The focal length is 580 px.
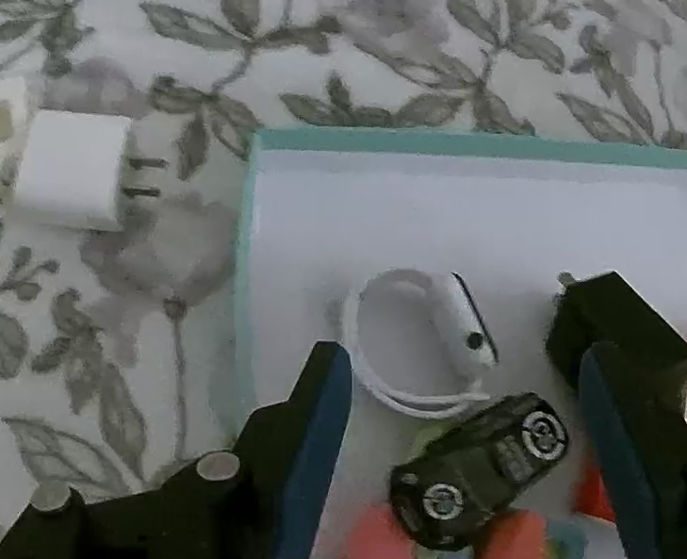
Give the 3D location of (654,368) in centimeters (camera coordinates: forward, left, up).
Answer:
(16.8, -9.9, -3.1)

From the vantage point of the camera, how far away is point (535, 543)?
0.591ft

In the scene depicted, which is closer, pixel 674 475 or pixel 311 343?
pixel 674 475

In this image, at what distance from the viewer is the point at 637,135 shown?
0.270 m

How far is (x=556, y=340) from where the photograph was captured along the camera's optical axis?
21.1 cm

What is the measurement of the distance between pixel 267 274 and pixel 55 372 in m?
0.092

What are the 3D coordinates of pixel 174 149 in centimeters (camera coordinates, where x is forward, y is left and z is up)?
(23.0, 7.2, 5.2)

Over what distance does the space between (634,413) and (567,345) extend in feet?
0.405

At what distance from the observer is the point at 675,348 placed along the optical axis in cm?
17.2

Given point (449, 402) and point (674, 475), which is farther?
point (449, 402)

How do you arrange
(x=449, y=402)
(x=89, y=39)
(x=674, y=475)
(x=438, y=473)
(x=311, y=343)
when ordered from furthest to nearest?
1. (x=89, y=39)
2. (x=311, y=343)
3. (x=449, y=402)
4. (x=438, y=473)
5. (x=674, y=475)

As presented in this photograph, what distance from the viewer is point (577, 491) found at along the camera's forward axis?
20.7 centimetres

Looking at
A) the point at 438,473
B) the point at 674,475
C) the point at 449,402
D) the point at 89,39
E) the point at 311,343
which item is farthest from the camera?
the point at 89,39

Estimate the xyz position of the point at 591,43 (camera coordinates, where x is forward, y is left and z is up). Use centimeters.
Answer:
(27.8, -13.4, 12.9)

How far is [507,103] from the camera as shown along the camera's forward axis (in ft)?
0.859

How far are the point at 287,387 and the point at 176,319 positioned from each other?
0.049 m

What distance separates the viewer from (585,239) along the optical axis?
0.792ft

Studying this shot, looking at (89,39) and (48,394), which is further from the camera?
(89,39)

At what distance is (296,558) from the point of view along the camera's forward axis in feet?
0.245

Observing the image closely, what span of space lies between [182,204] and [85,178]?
0.140ft

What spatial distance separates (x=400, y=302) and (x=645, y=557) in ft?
0.522

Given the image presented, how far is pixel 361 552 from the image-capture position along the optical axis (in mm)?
178

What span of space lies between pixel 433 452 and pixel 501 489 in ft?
0.081
